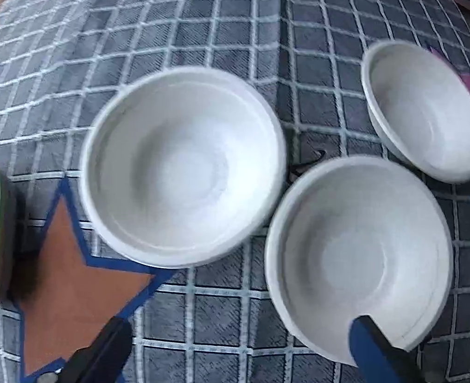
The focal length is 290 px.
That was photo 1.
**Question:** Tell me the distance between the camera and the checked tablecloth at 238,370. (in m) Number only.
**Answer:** 0.175

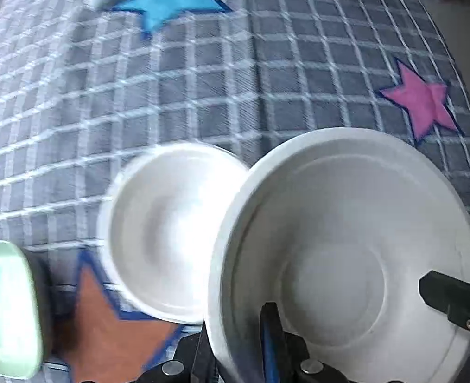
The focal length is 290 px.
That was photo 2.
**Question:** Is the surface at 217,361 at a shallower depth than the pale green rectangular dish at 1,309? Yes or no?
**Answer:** yes

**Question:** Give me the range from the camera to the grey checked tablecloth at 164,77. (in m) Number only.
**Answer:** 0.276

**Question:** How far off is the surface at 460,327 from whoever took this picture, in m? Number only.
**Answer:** 0.093

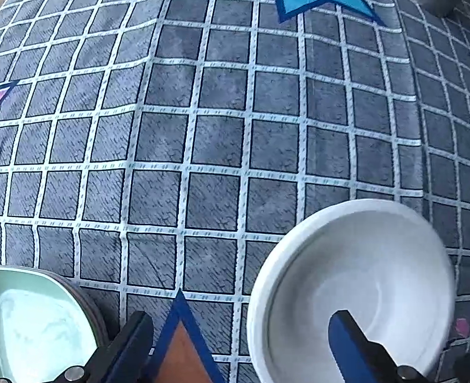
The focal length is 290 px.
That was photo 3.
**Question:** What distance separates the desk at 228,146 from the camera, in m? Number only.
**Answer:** 0.192

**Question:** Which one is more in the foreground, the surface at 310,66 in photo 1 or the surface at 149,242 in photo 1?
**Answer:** surface at 149,242 in photo 1

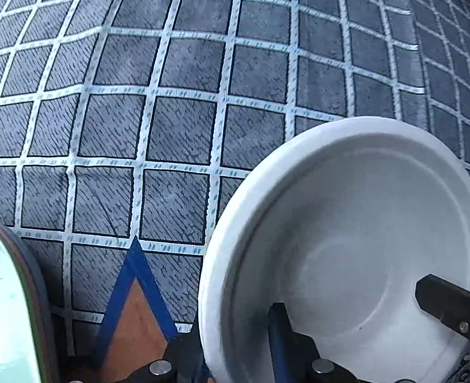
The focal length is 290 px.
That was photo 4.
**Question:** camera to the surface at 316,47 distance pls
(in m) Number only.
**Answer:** 0.358

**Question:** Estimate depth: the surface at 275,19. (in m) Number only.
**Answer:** 0.352

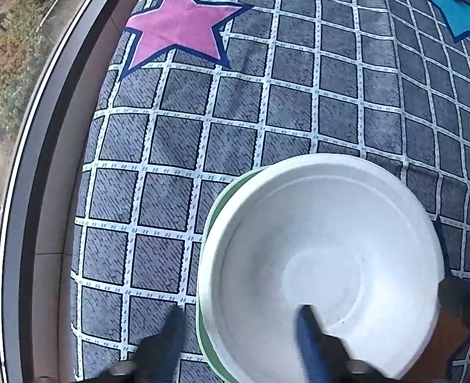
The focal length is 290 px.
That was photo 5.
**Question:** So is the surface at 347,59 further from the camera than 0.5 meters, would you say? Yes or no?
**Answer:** no

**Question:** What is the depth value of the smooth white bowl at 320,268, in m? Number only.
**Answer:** 0.163

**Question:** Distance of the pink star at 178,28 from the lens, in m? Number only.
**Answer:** 0.213

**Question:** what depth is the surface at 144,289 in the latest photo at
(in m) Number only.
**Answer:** 0.178

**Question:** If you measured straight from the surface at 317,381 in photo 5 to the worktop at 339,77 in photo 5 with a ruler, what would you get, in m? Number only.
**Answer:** 0.218

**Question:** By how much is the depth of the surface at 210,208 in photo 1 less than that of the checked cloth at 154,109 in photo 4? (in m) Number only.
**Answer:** 0.123

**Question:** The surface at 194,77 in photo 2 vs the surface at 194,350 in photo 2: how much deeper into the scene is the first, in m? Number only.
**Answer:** 0.194

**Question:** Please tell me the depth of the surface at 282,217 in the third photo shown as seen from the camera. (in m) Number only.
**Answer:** 0.186

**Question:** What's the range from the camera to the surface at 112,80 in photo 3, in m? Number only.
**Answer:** 0.200

